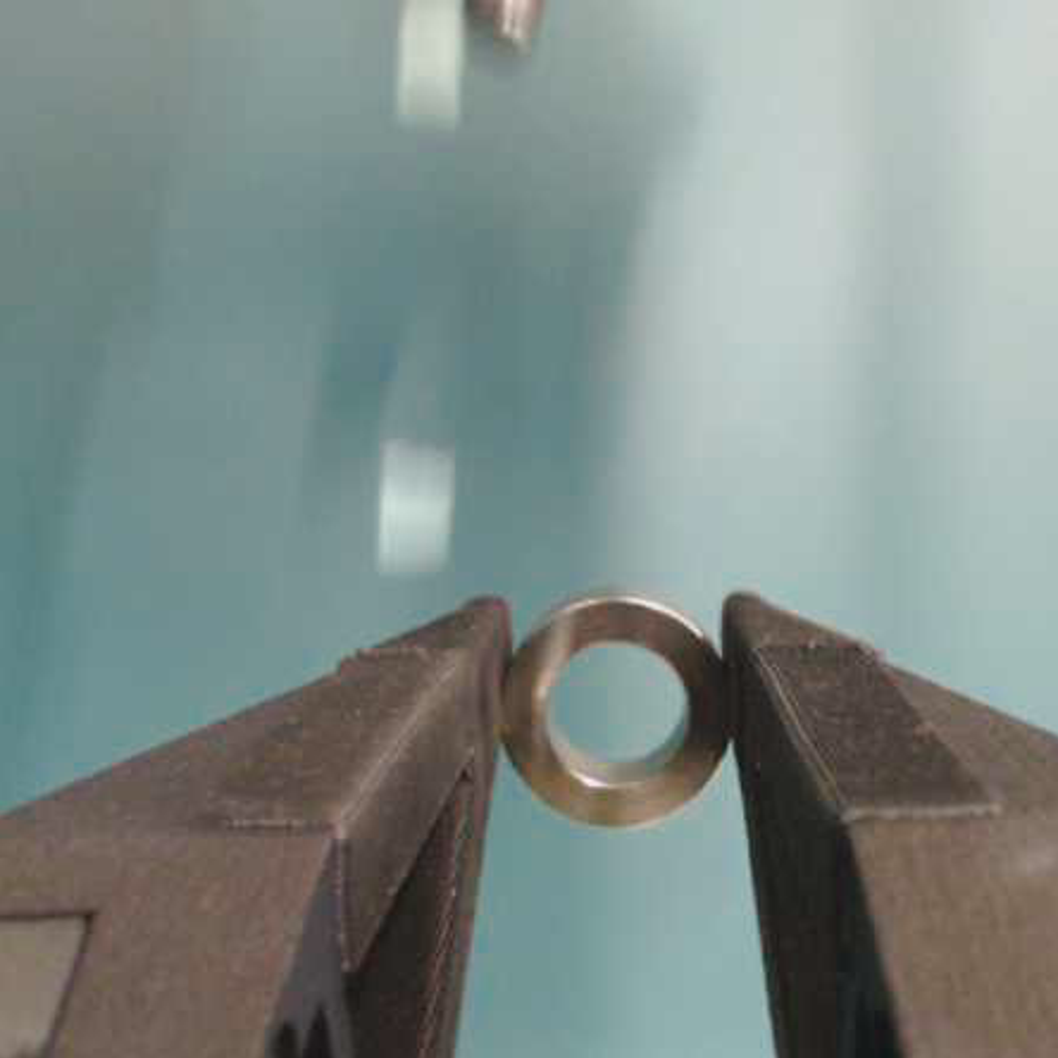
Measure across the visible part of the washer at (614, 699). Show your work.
True size ≈ 2.4 cm
Edges: (614, 596), (614, 825)
Size in pixels = 825 − 596 = 229 px
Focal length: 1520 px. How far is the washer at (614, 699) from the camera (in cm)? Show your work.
Depth = focal length × true size / size in pixels = 1520 × 2.4 / 229 = 15.9 cm
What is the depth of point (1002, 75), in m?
0.323
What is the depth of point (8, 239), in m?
0.274
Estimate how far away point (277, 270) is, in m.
0.279
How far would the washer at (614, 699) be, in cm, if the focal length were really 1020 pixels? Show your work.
Depth = focal length × true size / size in pixels = 1020 × 2.4 / 229 = 10.7 cm
